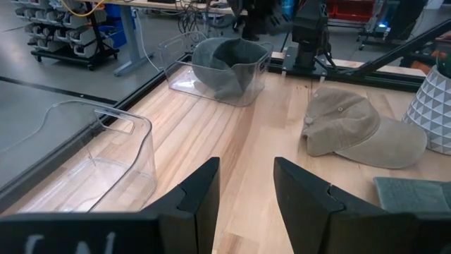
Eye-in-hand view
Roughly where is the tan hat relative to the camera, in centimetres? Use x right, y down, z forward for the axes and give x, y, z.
(20.0, 0.3, 38.0)
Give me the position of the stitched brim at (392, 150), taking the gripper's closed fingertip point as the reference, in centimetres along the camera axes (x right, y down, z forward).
(26.6, 1.7, 26.8)
